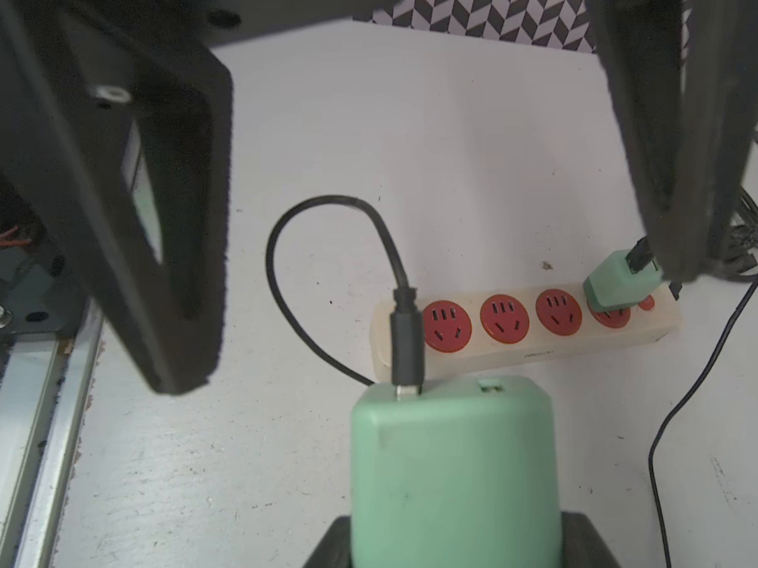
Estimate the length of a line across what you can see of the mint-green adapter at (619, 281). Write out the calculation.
Actual size ~ 3.7 cm
Edges: (601, 263), (638, 301)
Size in the image = sqrt((638 - 601)**2 + (301 - 263)**2) = 53 px
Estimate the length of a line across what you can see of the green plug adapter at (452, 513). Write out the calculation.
Actual size ~ 3.8 cm
Edges: (351, 516), (559, 511)
Size in the image = sqrt((559 - 351)**2 + (516 - 511)**2) = 208 px
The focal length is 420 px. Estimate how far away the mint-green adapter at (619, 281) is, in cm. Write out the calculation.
Distance = focal length * actual size / size in the image = 420 * 3.7 / 53 = 29.3 cm
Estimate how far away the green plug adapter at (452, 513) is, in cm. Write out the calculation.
Distance = focal length * actual size / size in the image = 420 * 3.8 / 208 = 7.7 cm
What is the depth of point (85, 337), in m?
0.26
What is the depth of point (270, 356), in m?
0.28
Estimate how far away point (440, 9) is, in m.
0.54
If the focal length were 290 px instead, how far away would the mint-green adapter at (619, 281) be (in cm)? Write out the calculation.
Distance = focal length * actual size / size in the image = 290 * 3.7 / 53 = 20.2 cm
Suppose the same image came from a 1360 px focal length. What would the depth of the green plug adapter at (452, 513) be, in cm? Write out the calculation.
Distance = focal length * actual size / size in the image = 1360 * 3.8 / 208 = 24.8 cm
